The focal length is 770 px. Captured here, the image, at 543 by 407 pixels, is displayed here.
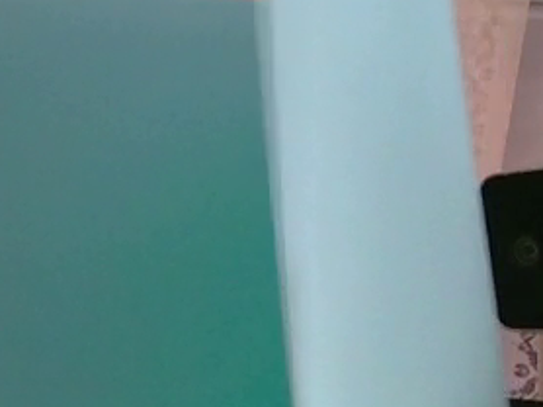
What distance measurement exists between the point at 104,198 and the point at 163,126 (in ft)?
0.060

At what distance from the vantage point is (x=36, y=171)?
125 millimetres

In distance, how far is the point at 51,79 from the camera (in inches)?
5.04

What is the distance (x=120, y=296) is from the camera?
0.134 meters

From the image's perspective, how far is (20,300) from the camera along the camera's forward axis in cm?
12.3

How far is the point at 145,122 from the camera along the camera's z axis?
0.141 meters

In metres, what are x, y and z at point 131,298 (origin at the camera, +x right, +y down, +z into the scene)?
(-0.024, 0.017, 0.135)

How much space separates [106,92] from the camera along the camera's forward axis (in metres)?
0.136

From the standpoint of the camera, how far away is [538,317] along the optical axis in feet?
0.604

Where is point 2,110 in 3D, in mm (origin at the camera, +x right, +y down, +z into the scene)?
(-41, -14, 120)

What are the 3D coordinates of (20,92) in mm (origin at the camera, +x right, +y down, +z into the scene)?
(-39, -17, 123)

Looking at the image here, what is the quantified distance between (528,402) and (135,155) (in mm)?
114

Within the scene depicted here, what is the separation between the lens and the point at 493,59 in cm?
57.2

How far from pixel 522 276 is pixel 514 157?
62.8 centimetres

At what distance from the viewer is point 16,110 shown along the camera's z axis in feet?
0.401
